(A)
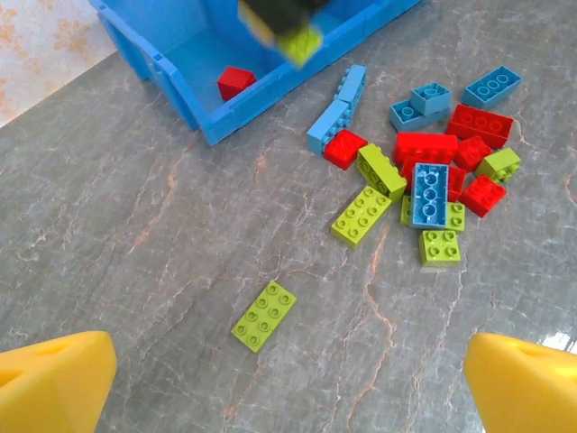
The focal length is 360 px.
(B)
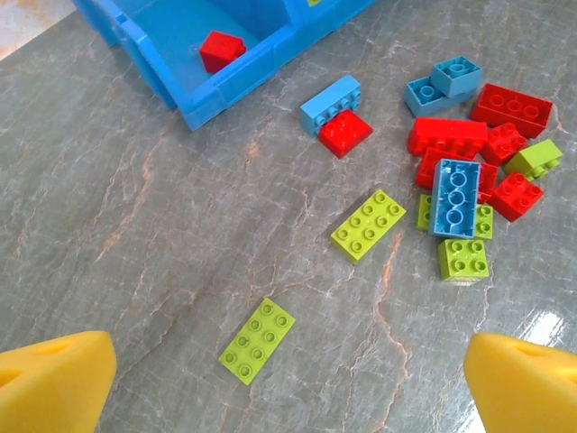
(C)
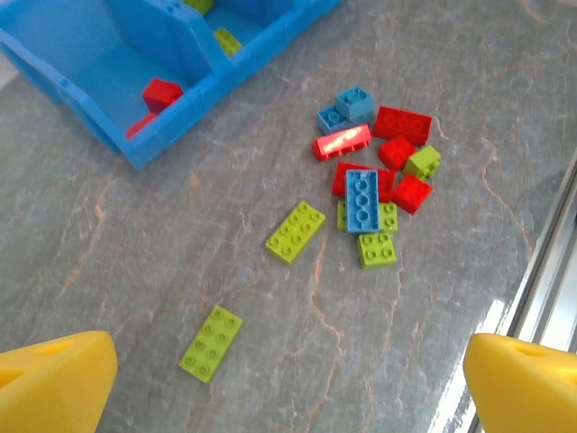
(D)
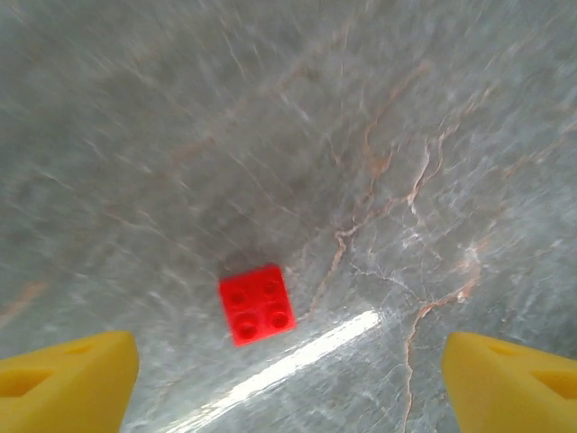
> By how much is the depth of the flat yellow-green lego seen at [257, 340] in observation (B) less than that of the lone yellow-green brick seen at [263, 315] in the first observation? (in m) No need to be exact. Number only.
0.05
